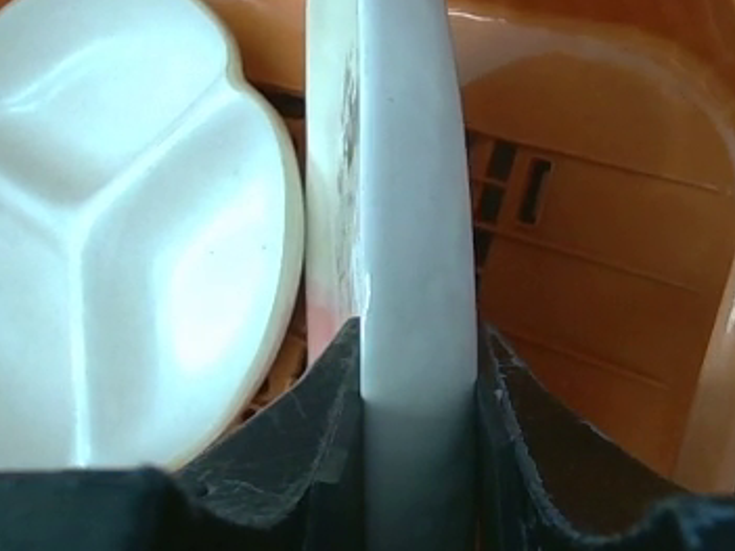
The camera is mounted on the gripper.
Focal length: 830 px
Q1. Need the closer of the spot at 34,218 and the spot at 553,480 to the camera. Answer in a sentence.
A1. Looking at the spot at 34,218 and the spot at 553,480, the camera sits closer to the spot at 553,480.

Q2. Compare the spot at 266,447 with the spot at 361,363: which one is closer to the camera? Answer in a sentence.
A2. The nearer to the camera, of the spot at 266,447 and the spot at 361,363, is the spot at 266,447.

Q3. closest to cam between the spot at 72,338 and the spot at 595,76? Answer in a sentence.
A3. In the comparison between the spot at 72,338 and the spot at 595,76, the closer to the camera is the spot at 595,76.

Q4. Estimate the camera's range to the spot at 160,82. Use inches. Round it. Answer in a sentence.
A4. The spot at 160,82 appears at a camera distance of 13 in.

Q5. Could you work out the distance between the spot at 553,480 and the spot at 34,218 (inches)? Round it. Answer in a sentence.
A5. A straight line from the spot at 553,480 to the spot at 34,218 would be 13 in long.

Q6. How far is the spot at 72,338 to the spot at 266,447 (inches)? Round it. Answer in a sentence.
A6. The Euclidean distance from the spot at 72,338 to the spot at 266,447 measures 11 in.

